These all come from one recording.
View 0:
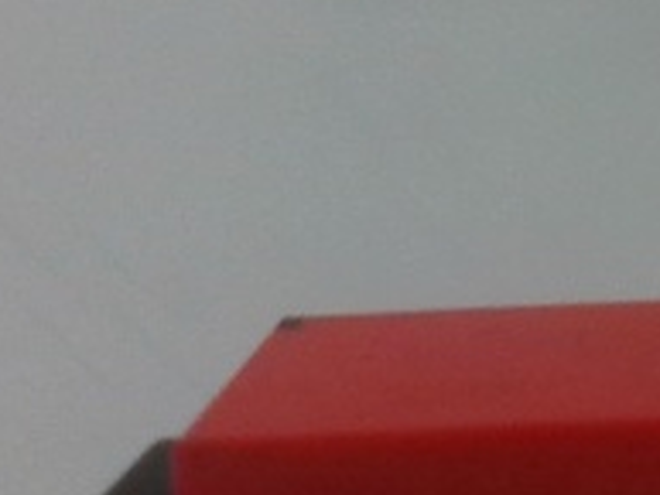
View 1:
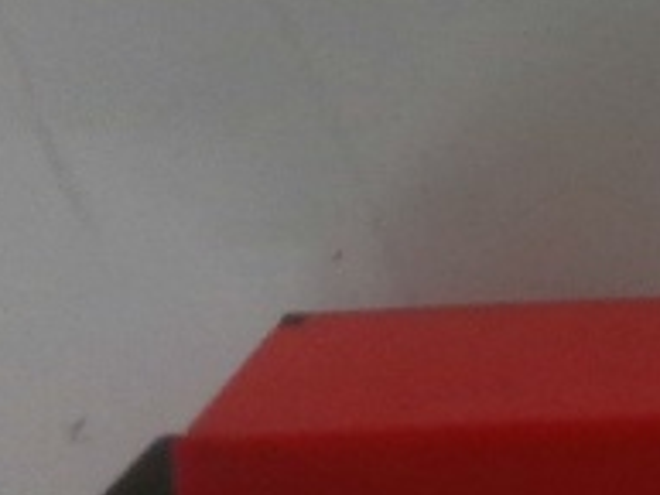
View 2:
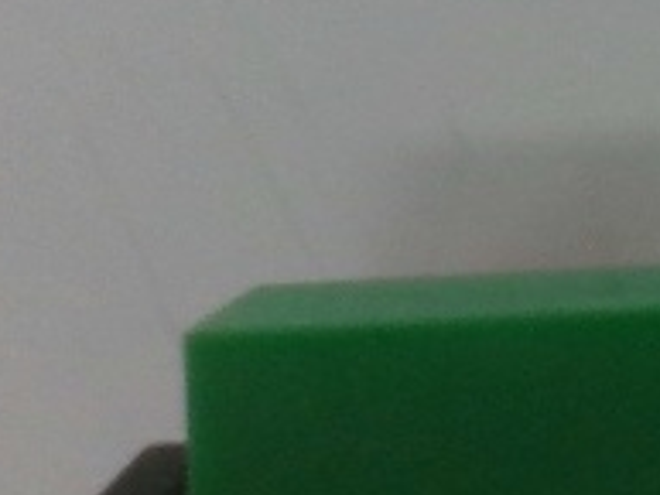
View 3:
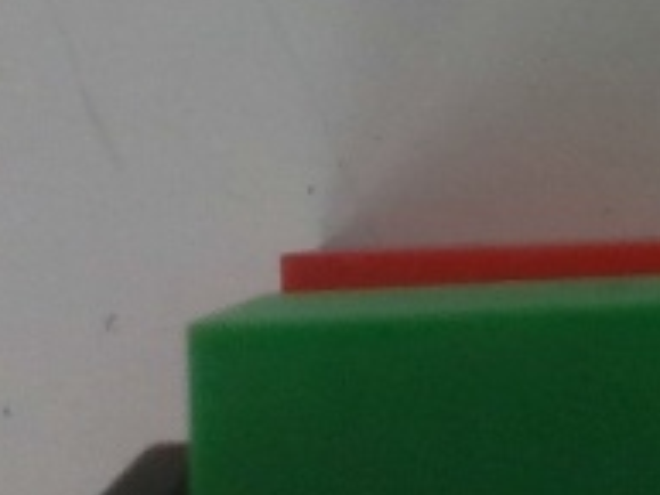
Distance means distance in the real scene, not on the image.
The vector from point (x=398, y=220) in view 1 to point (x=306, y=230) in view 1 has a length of 1 centimeter.
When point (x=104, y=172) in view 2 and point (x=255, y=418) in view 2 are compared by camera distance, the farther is point (x=104, y=172) in view 2.
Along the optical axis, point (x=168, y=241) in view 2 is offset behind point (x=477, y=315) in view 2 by 14 centimeters.
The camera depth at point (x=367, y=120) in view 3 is 20 centimeters.
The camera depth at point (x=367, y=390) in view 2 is 12 centimeters.
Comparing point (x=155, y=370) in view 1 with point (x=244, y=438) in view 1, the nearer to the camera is point (x=244, y=438) in view 1.
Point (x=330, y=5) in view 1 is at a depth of 16 centimeters.
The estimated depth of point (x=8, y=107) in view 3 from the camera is 21 centimeters.
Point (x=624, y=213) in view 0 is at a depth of 25 centimeters.
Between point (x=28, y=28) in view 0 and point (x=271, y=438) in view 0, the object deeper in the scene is point (x=28, y=28) in view 0.
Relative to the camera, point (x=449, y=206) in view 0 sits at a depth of 25 centimeters.
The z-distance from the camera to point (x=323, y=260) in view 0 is 25 centimeters.
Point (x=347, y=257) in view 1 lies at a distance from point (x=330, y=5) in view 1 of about 3 centimeters.
